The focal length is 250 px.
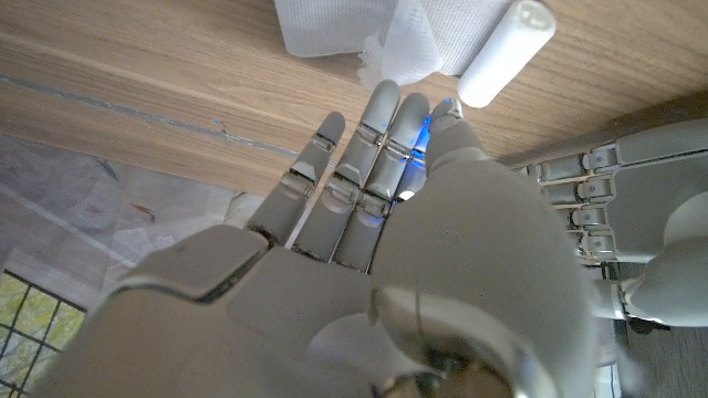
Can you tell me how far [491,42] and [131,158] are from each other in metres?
0.63

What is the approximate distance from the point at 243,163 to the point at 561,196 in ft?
1.37

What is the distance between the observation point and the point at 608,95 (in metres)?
0.17

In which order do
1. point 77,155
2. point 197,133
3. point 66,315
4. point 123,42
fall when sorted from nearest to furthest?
point 123,42 → point 197,133 → point 66,315 → point 77,155

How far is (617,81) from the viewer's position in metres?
0.16

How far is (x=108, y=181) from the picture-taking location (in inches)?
20.18

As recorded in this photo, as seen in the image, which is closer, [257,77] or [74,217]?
[257,77]

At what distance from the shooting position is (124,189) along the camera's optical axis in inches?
20.28

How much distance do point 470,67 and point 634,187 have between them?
14.3 centimetres

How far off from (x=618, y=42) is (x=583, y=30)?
2.3cm

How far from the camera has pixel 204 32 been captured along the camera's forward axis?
18.3 centimetres

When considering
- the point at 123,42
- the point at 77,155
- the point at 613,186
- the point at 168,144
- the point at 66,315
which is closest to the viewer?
the point at 613,186

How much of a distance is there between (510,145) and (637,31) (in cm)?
11.4

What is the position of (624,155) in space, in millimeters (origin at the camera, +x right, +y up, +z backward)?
(195, 35, -180)

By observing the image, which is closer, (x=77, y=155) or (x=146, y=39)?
(x=146, y=39)

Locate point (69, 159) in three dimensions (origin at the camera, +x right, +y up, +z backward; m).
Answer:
(-0.596, 0.091, -0.507)

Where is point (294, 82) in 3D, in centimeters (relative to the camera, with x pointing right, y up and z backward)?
(-5.5, 10.1, -21.4)

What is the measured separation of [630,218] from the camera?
176mm

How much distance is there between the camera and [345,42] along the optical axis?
0.17m

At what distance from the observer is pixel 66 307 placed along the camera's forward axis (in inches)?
17.98

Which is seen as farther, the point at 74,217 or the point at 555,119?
the point at 74,217

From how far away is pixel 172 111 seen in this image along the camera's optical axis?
0.29 m

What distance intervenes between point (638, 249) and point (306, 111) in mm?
285
